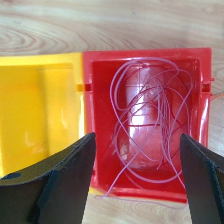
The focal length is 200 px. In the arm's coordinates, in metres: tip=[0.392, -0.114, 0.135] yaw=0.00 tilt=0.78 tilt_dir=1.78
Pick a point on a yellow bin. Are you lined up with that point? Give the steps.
Yellow bin: pixel (30, 59)
Spot straight below the gripper: (156, 117)
Offset right in the picture ≈ -0.124 m
Offset up in the picture ≈ 0.066 m
Picture right, in the arm's axes = (cos(yaw), sin(yaw)) = (cos(0.00), sin(0.00)) = (1.000, 0.000)
Picture up, in the arm's axes = (-sin(yaw), cos(yaw)) = (0.000, 1.000)
Move = offset right · picture right + offset up · picture up = -0.124 · (1.000, 0.000) + 0.066 · (0.000, 1.000) = (-0.124, 0.066) m
Target = tip + move = (0.392, -0.114) + (-0.124, 0.066) = (0.268, -0.048) m
Length of the move = √((-0.124)² + 0.066²) = 0.140 m
Lined up (within 0.02 m)? 0.140 ≥ 0.02, so no
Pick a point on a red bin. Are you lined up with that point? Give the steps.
Red bin: pixel (147, 52)
Spot straight below the gripper: (156, 117)
Offset right in the picture ≈ -0.001 m
Offset up in the picture ≈ 0.070 m
Picture right, in the arm's axes = (cos(yaw), sin(yaw)) = (cos(0.00), sin(0.00)) = (1.000, 0.000)
Picture up, in the arm's axes = (-sin(yaw), cos(yaw)) = (0.000, 1.000)
Move = offset right · picture right + offset up · picture up = -0.001 · (1.000, 0.000) + 0.070 · (0.000, 1.000) = (-0.001, 0.070) m
Target = tip + move = (0.392, -0.114) + (-0.001, 0.070) = (0.391, -0.044) m
Length of the move = √((-0.001)² + 0.070²) = 0.070 m
Lined up (within 0.02 m)? 0.070 ≥ 0.02, so no
